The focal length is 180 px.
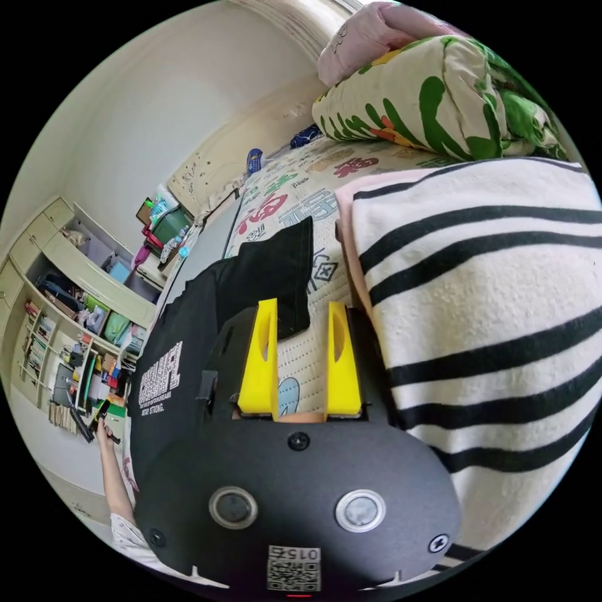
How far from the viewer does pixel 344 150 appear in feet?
1.49

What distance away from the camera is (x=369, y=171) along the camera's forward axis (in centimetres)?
28.8

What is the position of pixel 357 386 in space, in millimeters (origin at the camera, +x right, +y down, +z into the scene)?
(23, 33, 65)

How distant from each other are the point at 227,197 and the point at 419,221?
58.29 inches

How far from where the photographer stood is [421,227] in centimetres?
6.2

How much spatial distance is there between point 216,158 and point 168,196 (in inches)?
25.25

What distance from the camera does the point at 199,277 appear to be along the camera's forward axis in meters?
0.43

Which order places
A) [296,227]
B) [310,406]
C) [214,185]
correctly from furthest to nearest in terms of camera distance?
[214,185] → [296,227] → [310,406]

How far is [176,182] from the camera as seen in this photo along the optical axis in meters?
1.25

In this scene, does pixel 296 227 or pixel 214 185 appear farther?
pixel 214 185

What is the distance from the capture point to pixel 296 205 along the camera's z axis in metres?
0.35

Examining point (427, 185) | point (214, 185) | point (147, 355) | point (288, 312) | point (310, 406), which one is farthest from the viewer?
point (214, 185)

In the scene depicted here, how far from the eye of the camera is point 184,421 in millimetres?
207

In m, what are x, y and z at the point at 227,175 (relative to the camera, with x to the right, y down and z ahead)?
(-0.685, -1.197, 1.287)

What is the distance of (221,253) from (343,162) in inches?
16.85

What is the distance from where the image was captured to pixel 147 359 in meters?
0.43

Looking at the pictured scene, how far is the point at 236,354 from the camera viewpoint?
0.08 m

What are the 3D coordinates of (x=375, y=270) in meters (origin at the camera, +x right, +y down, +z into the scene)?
(0.034, -0.016, 0.077)

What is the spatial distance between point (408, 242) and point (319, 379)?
130mm

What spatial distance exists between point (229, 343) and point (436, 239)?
0.343 ft

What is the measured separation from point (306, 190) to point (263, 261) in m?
0.24

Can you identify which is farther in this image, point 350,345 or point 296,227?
point 296,227
